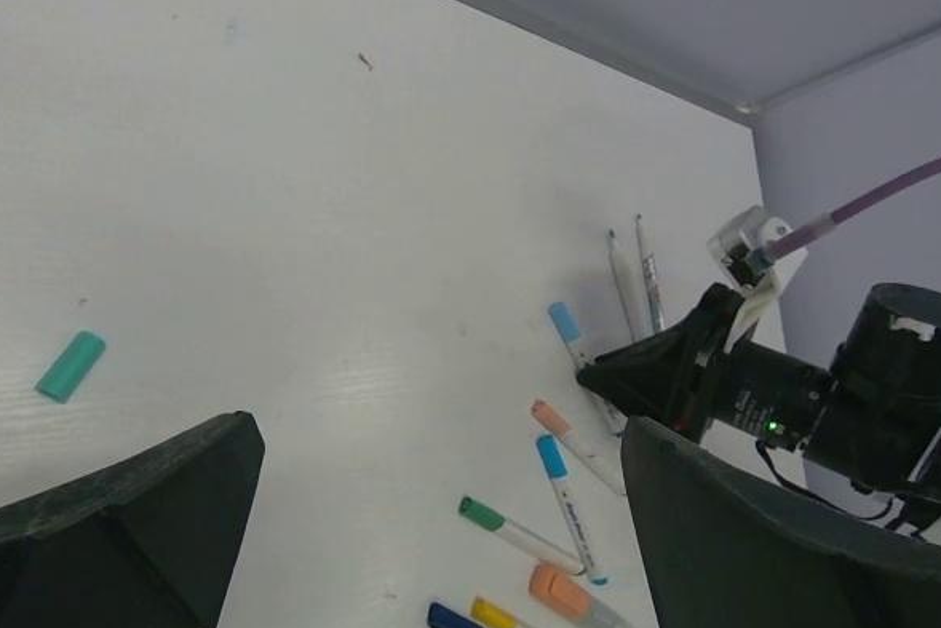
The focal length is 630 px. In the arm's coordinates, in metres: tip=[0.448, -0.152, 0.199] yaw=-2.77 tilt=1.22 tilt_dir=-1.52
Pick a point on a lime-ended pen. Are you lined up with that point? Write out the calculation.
Lime-ended pen: pixel (484, 516)
Going straight down, the gripper lands at: (189, 456)
Gap right in the picture ≈ 0.182 m
Gap up in the picture ≈ -0.030 m
Picture right, in the arm's axes = (cos(yaw), sin(yaw)) = (cos(-2.77), sin(-2.77)) = (-0.932, -0.363)
Picture up, in the arm's axes = (-sin(yaw), cos(yaw)) = (0.363, -0.932)
Move = gap right * picture right + gap up * picture up = 0.182 * (-0.932, -0.363) + (-0.030) * (0.363, -0.932) = (-0.181, -0.038) m
Target = tip + move = (0.448, -0.152) + (-0.181, -0.038) = (0.267, -0.190) m
Length of the move = sqrt((-0.181)^2 + (-0.038)^2) = 0.185 m
Lined up (within 0.02 m)? 0.185 >= 0.02, so no
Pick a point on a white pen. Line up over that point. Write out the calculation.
White pen: pixel (551, 457)
Going straight down, the gripper lands at: (189, 456)
Gap right in the picture ≈ 0.247 m
Gap up in the picture ≈ 0.009 m
Picture right, in the arm's axes = (cos(yaw), sin(yaw)) = (cos(-2.77), sin(-2.77)) = (-0.932, -0.363)
Picture up, in the arm's axes = (-sin(yaw), cos(yaw)) = (0.363, -0.932)
Move = gap right * picture right + gap up * picture up = 0.247 * (-0.932, -0.363) + 0.009 * (0.363, -0.932) = (-0.227, -0.098) m
Target = tip + move = (0.448, -0.152) + (-0.227, -0.098) = (0.221, -0.250) m
Length of the move = sqrt((-0.227)^2 + (-0.098)^2) = 0.247 m
Lined up before moving (within 0.02 m)? 0.247 >= 0.02, so no
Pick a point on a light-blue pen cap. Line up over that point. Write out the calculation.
Light-blue pen cap: pixel (558, 312)
Going straight down, the gripper lands at: (189, 456)
Gap right in the picture ≈ 0.259 m
Gap up in the picture ≈ 0.119 m
Picture right, in the arm's axes = (cos(yaw), sin(yaw)) = (cos(-2.77), sin(-2.77)) = (-0.932, -0.363)
Picture up, in the arm's axes = (-sin(yaw), cos(yaw)) = (0.363, -0.932)
Move = gap right * picture right + gap up * picture up = 0.259 * (-0.932, -0.363) + 0.119 * (0.363, -0.932) = (-0.198, -0.205) m
Target = tip + move = (0.448, -0.152) + (-0.198, -0.205) = (0.250, -0.357) m
Length of the move = sqrt((-0.198)^2 + (-0.205)^2) = 0.285 m
Lined up before moving (within 0.02 m)? 0.285 >= 0.02, so no
